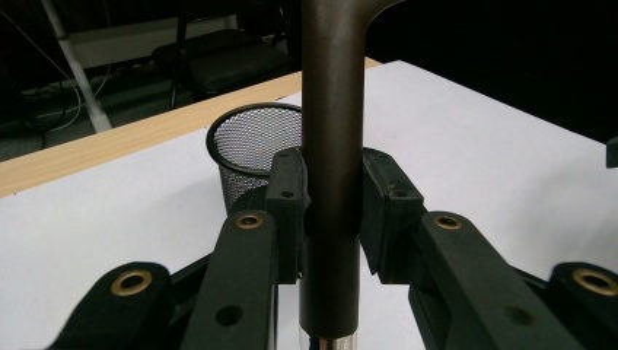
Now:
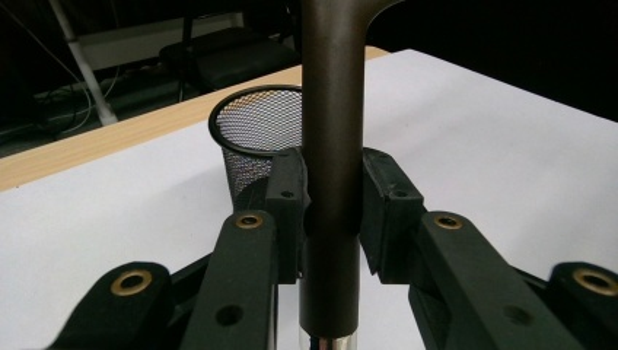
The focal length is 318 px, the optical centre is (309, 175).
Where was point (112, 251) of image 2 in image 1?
[111, 259]
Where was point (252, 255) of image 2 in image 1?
on the gripper
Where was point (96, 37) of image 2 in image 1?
[88, 35]
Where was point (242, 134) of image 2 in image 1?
[239, 152]
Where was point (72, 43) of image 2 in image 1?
[62, 40]
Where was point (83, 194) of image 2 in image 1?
[81, 202]
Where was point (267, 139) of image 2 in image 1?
[261, 152]
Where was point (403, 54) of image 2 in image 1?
[392, 66]
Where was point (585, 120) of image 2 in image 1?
[561, 135]
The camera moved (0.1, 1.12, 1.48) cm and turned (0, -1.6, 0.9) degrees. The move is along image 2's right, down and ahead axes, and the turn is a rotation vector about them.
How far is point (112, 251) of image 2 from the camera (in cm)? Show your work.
Match in image 1: (111, 259)
Lens distortion: small
With the camera's turn undone = (111, 259) rotated by (0, 1.6, -0.9) degrees = (124, 261)
Parallax in x = 124 - 112 = 12 px
Pixels from centre = 124 - 309 = -185 px
Depth = (focal length * move right - pixels from centre * move ahead) / parallax = (318 * 0.1 - (-185) * 1.48) / 12 = (31.8 - (-273.8)) / 12 = 305.6 / 12 = 25.5 cm
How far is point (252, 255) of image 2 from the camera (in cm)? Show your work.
Match in image 1: it moves with the camera, so can't triangulate
Depth ≈ 6.2 cm
